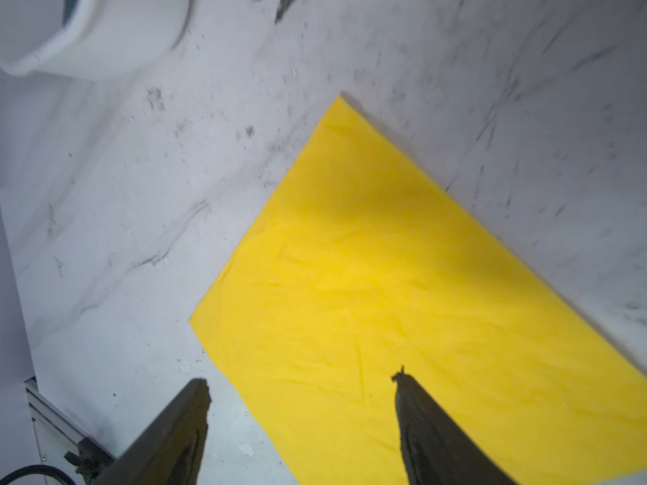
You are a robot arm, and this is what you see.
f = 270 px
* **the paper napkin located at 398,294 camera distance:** 15.1 cm
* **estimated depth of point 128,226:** 24.4 cm
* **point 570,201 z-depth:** 11.9 cm
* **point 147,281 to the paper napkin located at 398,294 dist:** 22.8 cm
